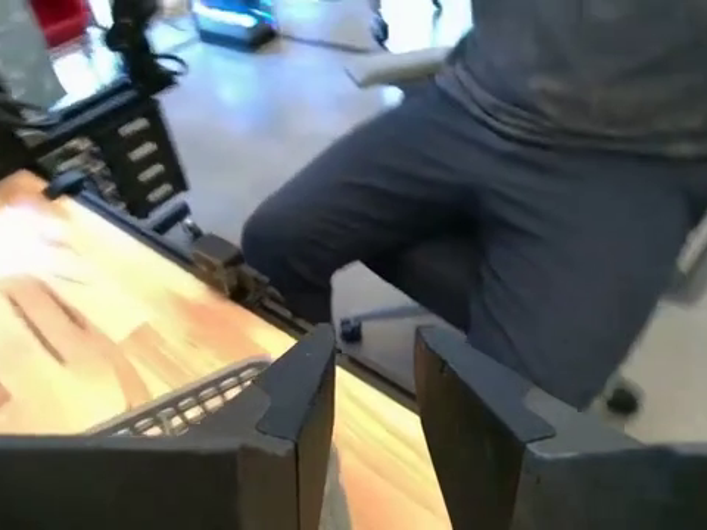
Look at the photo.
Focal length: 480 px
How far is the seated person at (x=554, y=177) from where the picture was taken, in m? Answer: 0.653 metres
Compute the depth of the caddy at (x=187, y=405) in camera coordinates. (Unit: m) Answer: 0.251 metres
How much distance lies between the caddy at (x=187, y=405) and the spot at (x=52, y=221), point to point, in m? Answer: 0.473 metres
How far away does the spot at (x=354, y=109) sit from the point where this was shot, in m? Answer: 2.296 metres
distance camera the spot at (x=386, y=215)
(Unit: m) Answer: 0.739 metres
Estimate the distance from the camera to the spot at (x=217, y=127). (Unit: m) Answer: 2.270 metres
